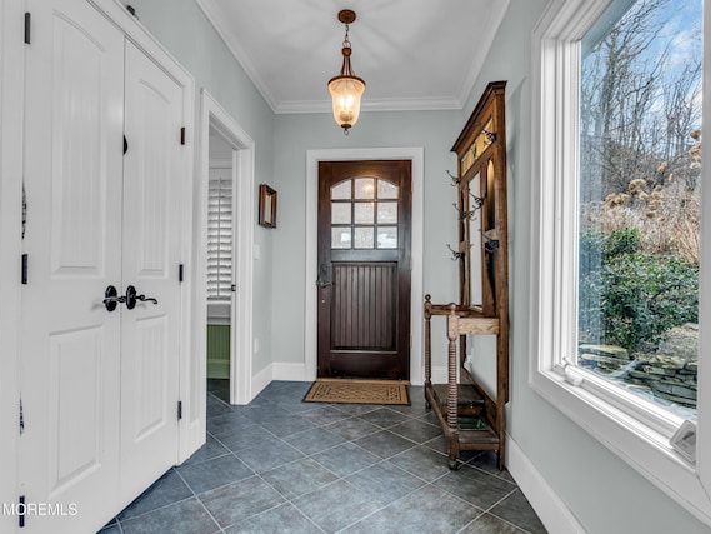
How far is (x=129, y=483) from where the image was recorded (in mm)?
1727

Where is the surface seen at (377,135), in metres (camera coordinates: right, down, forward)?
(0.21, -1.25, 3.78)

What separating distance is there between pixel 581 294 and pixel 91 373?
1.97 metres

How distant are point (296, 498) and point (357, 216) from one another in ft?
8.32

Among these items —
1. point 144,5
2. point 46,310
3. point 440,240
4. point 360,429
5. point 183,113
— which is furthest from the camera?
point 440,240

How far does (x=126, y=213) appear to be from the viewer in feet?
5.59

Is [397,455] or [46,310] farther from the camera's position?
[397,455]

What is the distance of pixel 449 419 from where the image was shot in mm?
2174

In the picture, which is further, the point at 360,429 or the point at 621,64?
the point at 360,429

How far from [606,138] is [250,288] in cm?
255

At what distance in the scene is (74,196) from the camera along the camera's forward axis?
1420mm

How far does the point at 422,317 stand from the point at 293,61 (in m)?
2.43

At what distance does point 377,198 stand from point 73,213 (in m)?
2.71

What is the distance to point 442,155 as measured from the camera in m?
3.72

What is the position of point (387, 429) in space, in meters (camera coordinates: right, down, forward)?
(0.22, 1.08, 2.64)

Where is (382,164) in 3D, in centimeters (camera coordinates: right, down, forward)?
(26, -98, 378)

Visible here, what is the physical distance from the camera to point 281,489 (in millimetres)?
1887

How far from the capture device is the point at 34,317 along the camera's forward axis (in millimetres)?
1258

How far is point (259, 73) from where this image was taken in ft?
10.5

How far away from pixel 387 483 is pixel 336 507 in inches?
12.4

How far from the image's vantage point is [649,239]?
3.98 ft

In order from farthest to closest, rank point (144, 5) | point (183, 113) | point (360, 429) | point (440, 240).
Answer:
point (440, 240) → point (360, 429) → point (183, 113) → point (144, 5)

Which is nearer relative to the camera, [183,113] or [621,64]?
[621,64]
